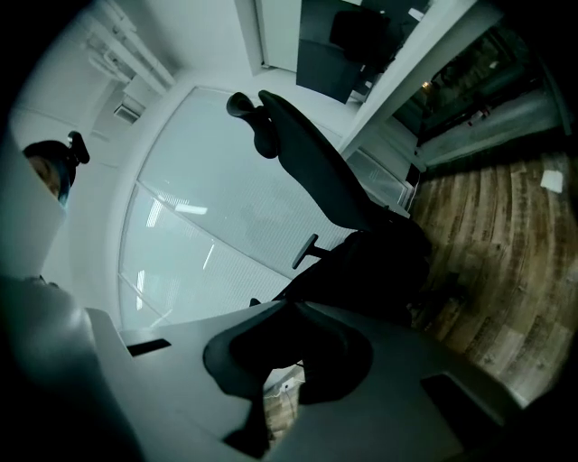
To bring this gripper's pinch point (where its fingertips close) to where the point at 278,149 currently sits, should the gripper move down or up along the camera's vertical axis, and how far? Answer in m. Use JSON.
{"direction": "up", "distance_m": 0.408}

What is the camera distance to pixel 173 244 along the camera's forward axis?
1.006 metres

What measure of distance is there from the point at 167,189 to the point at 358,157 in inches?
66.89

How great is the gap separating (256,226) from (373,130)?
2.966 ft

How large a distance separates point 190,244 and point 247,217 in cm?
56.7

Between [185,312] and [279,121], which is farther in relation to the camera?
[185,312]

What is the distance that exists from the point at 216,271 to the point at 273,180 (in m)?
0.856

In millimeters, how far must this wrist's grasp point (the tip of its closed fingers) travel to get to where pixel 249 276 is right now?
1026

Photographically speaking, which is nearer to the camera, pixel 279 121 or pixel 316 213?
pixel 279 121

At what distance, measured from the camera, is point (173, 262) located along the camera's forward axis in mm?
1016

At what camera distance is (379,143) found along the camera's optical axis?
95.1cm

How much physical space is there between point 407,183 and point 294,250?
118.0cm

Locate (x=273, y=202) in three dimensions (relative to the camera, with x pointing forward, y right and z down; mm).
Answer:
(1002, -127, -219)

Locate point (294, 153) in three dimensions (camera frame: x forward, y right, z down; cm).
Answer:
(41.5, 1.5, -25.7)

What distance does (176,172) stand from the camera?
3.165 feet

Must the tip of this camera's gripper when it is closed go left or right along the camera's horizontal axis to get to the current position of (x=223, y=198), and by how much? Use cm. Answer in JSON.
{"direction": "left", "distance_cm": 51.3}

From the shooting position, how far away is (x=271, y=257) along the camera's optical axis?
3.378 feet

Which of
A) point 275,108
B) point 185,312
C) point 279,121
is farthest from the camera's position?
point 185,312

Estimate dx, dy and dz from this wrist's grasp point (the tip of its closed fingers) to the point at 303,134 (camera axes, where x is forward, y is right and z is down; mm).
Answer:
(157, 37, -267)

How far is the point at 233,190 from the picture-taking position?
98.9cm

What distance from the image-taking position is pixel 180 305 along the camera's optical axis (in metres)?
1.047

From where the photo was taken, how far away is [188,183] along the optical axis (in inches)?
38.39

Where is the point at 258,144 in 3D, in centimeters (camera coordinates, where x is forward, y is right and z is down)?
(58.9, -15.2, -42.1)

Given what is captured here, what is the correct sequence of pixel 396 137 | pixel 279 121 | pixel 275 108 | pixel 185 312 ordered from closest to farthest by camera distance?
pixel 275 108 → pixel 279 121 → pixel 396 137 → pixel 185 312

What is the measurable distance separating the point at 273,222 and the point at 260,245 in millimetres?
202

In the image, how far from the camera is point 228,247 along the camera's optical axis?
1017 millimetres
